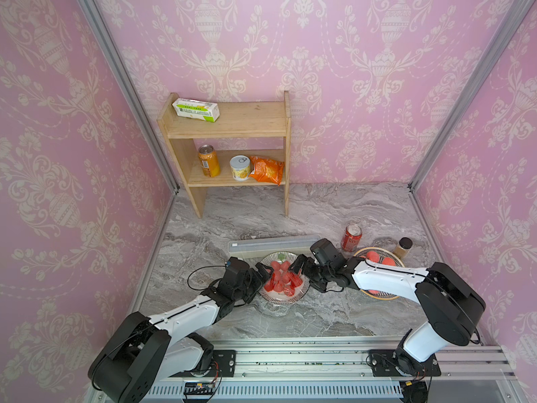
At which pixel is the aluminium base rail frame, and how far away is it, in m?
(283, 366), 0.756 m
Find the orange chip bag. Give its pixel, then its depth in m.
(265, 170), 0.920 m
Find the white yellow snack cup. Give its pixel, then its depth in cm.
(240, 164), 92.4 cm
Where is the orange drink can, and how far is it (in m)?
(209, 160), 0.897 m
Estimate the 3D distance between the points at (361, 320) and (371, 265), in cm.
32.3
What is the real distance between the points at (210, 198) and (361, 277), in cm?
81.3
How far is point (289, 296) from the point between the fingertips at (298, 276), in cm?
7.8
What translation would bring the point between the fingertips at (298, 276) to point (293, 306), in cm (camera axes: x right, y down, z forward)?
-2.1, 9.5, -2.9
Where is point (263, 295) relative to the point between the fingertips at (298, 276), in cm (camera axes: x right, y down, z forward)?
-12.2, 5.8, -3.4
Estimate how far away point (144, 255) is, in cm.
101.1
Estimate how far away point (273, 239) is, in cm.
104.0
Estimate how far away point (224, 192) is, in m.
1.21
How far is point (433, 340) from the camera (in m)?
0.54
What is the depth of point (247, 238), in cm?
104.0
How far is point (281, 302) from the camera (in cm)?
84.4
